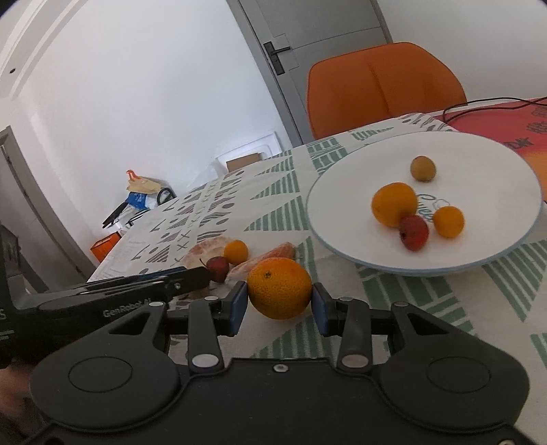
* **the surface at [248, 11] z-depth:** 115.7 centimeters
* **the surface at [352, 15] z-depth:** 114.0 centimeters
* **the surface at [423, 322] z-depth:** 7.4 centimeters
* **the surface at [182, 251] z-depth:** 32.4 centimeters
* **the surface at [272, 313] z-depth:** 12.6 centimeters
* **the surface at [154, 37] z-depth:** 123.5 centimeters
